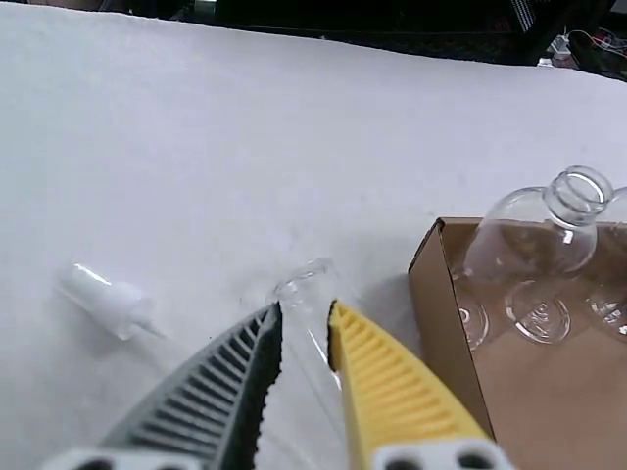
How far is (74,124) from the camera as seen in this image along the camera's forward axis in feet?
0.926

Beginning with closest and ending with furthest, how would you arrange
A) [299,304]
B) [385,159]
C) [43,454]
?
[43,454] < [299,304] < [385,159]

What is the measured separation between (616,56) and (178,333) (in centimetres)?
191.1

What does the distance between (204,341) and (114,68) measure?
0.220 m

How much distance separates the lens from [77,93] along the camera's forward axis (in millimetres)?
298

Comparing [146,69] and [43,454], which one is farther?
[146,69]

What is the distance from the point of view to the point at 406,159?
304 mm

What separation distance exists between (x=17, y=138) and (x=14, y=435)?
0.176 metres

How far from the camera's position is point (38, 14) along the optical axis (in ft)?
1.123

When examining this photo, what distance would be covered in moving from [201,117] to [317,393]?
0.197 meters

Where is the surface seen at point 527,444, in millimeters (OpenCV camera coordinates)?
(99, 96, 206)

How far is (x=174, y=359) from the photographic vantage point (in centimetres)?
20.7

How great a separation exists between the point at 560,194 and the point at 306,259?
0.133 meters

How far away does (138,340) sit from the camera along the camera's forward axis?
0.210m

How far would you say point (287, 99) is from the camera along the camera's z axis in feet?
1.063

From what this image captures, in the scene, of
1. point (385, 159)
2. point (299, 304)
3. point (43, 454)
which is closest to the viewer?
point (43, 454)

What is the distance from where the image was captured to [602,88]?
0.380m

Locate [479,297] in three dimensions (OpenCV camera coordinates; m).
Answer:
(0.092, 0.034, 0.247)

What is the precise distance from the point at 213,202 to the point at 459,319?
15.3 cm

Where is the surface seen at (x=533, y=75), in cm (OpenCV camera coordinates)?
(18.8, -13.8, 38.0)

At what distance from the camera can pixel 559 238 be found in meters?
0.161

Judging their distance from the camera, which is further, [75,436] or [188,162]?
[188,162]
